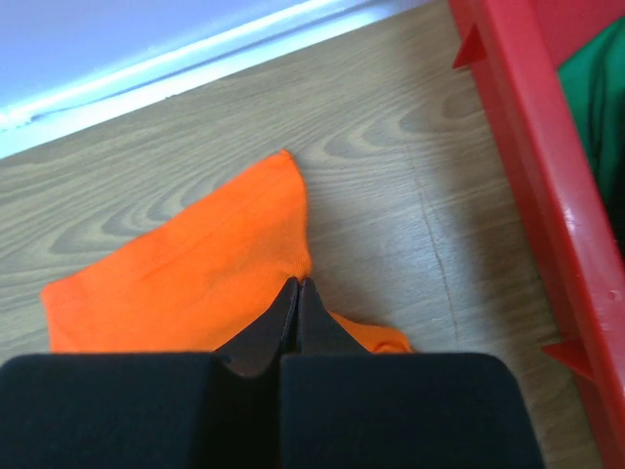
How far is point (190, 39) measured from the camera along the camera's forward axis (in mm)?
218

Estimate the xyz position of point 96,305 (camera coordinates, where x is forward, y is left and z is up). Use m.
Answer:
(0.219, 0.126, -0.040)

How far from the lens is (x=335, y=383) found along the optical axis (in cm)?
3.2

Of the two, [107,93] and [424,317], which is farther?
[107,93]

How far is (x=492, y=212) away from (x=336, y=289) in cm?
9.0

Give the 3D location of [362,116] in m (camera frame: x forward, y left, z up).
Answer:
(0.208, -0.026, 0.065)

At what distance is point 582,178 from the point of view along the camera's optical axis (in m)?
0.118

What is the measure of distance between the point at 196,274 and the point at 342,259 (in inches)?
3.18

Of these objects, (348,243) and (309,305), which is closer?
(309,305)

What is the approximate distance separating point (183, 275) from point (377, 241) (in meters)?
0.109

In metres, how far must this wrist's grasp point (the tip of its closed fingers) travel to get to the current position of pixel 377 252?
0.068

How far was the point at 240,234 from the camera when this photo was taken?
210mm

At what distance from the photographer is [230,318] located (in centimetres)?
20.8

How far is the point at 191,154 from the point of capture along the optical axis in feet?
0.717

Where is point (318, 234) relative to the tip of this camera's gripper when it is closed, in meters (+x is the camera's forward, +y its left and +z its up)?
(0.058, -0.008, 0.021)

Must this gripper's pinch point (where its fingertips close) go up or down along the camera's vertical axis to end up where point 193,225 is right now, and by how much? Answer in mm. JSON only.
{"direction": "up", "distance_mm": 26}

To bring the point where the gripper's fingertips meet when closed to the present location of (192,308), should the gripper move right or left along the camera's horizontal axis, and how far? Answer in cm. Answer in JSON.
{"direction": "left", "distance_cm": 6.2}

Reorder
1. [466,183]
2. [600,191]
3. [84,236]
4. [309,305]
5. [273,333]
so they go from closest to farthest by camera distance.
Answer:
[273,333]
[309,305]
[600,191]
[466,183]
[84,236]

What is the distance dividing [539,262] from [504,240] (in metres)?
0.019

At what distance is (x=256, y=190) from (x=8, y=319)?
0.562 feet

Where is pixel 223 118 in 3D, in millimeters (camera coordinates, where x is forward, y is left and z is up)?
(217, 52, 67)

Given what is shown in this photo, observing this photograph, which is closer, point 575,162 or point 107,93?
point 575,162

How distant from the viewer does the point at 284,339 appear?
8.9cm

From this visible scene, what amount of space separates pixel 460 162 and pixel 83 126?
22.0cm

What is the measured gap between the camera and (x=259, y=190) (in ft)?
0.693

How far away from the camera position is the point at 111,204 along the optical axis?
223 mm

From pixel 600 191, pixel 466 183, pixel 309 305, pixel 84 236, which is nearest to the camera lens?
pixel 309 305
